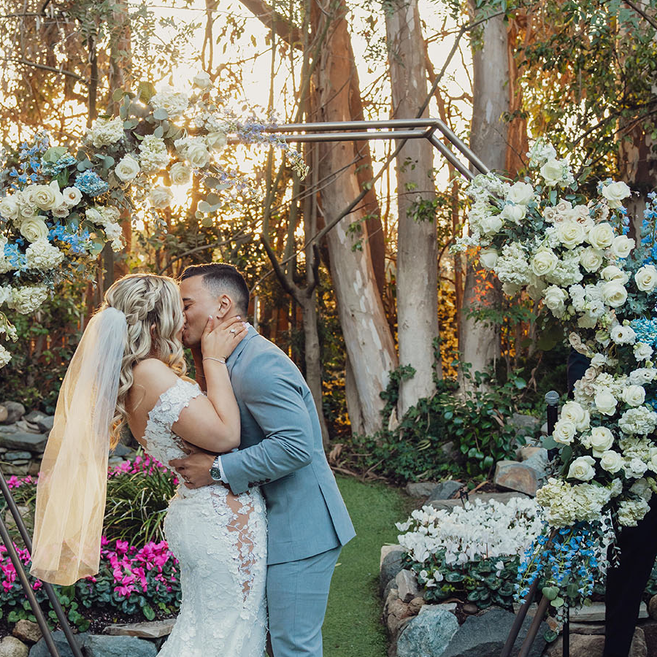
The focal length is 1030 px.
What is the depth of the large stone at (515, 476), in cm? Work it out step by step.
Endpoints: (495, 470), (541, 481)
Physical span ≈ 34.5 cm
Apparent span = sqrt((541 - 495)^2 + (481 - 470)^2) = 47 px
Depth = focal length * physical span / apparent span = 1030 * 34.5 / 47 = 756.1 cm
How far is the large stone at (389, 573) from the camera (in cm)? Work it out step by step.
Endpoints: (389, 546), (384, 596)
Physical span ≈ 30.5 cm
Apparent span = sqrt((389 - 384)^2 + (596 - 546)^2) = 50 px
Depth = focal length * physical span / apparent span = 1030 * 30.5 / 50 = 628.3 cm
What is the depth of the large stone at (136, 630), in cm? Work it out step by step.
Endpoints: (104, 632), (174, 624)
Physical span ≈ 36.6 cm
Apparent span = sqrt((174 - 104)^2 + (632 - 624)^2) = 70 px
Depth = focal length * physical span / apparent span = 1030 * 36.6 / 70 = 538.5 cm
